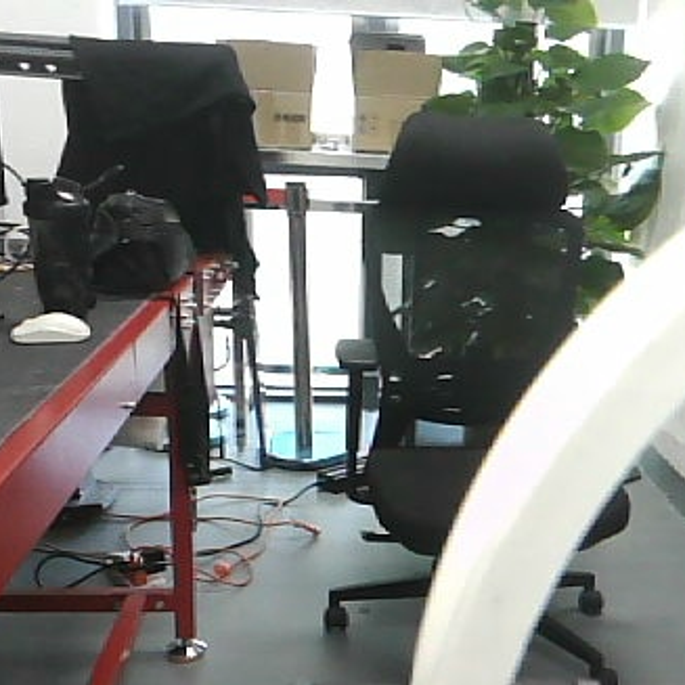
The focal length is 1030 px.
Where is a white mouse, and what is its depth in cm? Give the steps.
Location: (55, 325)
Opposite edges: (13, 327), (89, 327)
Size in pixels = 89 - 13 = 76 px
Actual size ≈ 10.3 cm
Distance = focal length · actual size / size in pixels = 1030 · 10.3 / 76 = 139.6 cm
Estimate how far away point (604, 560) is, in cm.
265.0
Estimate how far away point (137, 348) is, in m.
1.540
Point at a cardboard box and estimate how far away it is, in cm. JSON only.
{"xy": [277, 68], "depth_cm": 284.2}
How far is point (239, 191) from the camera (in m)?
2.210
